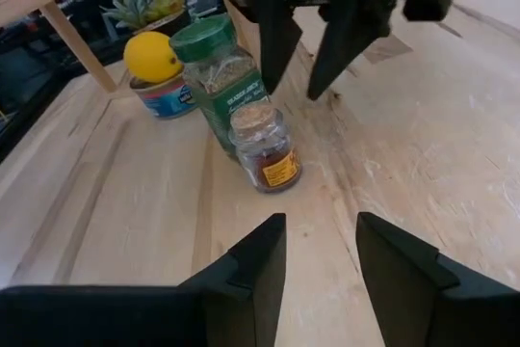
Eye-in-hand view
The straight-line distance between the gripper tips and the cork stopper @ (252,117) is 5 in.
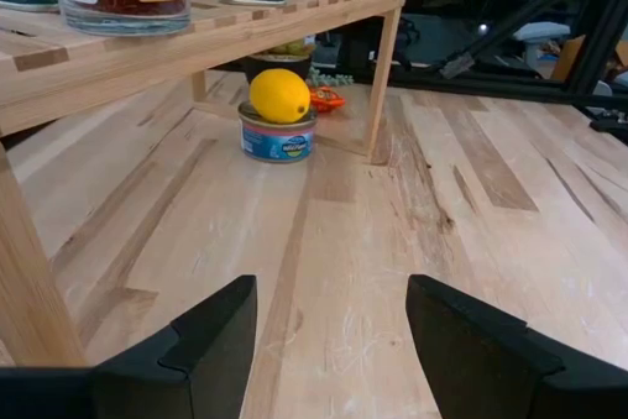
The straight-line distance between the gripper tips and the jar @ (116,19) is 4 in.
